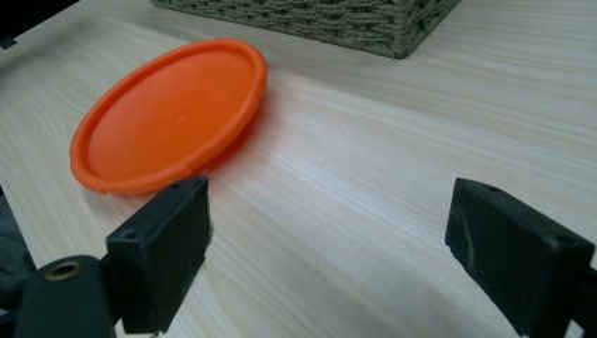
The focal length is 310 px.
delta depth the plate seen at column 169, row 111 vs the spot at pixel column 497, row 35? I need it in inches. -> 1.5 in
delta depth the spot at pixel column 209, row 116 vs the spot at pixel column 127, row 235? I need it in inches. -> 6.2 in
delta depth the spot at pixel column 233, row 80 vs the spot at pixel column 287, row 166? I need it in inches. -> 2.0 in
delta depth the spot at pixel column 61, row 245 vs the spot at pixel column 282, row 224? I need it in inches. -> 1.2 in
